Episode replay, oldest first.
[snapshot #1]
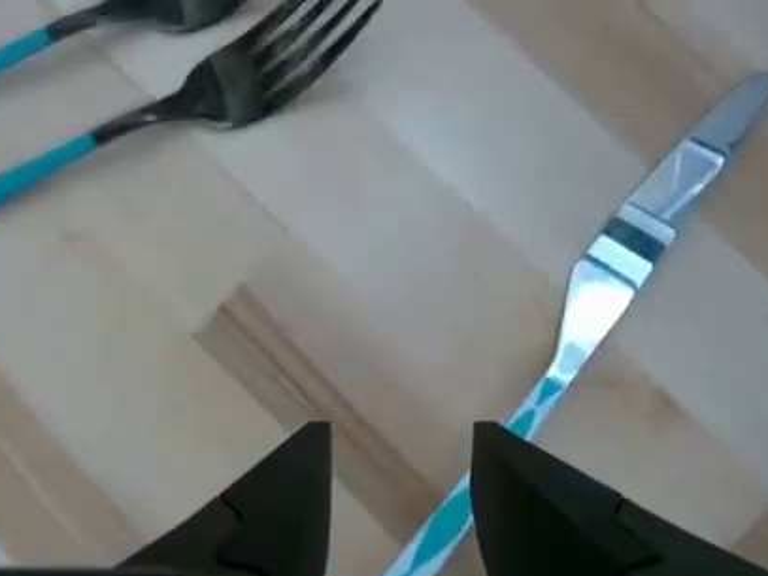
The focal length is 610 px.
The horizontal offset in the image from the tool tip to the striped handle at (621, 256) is 6.9 centimetres to the right.
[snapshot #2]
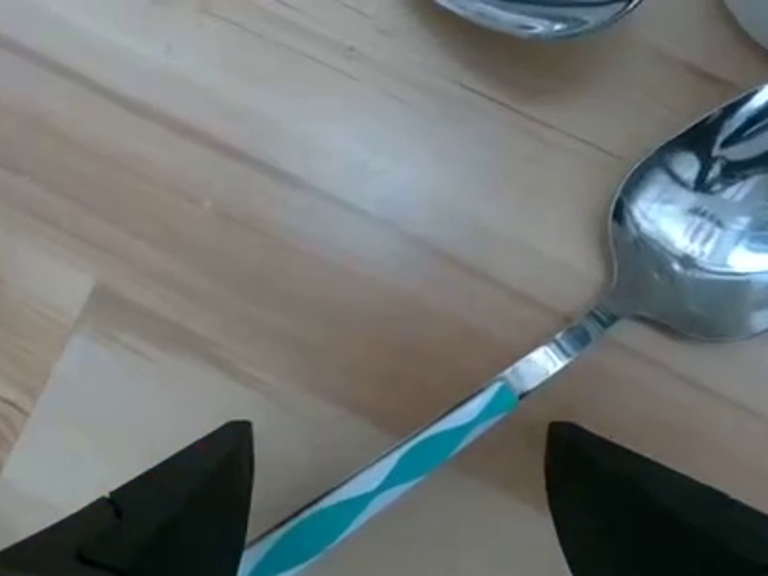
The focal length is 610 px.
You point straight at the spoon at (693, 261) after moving 4.6 centimetres to the right and 3.2 centimetres up.
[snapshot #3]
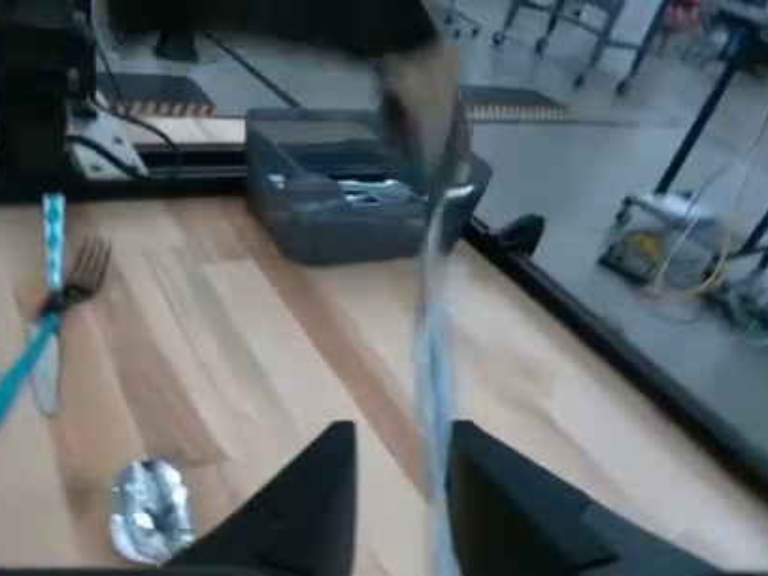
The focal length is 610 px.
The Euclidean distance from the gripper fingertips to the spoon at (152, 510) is 20.9 centimetres.
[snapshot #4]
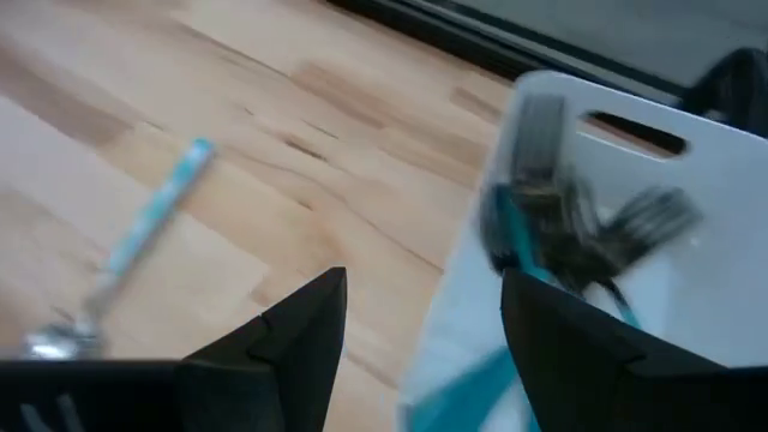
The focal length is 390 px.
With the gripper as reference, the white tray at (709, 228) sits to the right.
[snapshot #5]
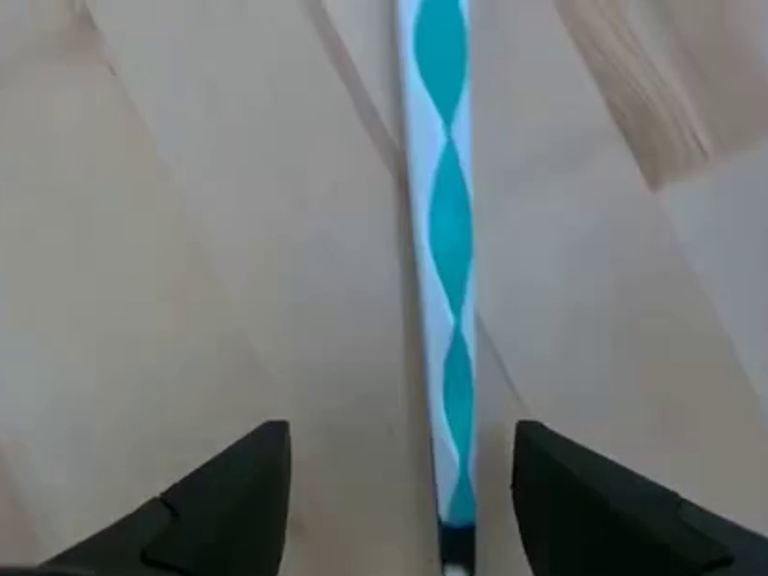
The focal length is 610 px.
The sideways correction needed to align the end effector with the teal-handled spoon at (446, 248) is 0.8 centimetres to the right.
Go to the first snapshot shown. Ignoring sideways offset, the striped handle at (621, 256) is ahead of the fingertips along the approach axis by 7.9 centimetres.
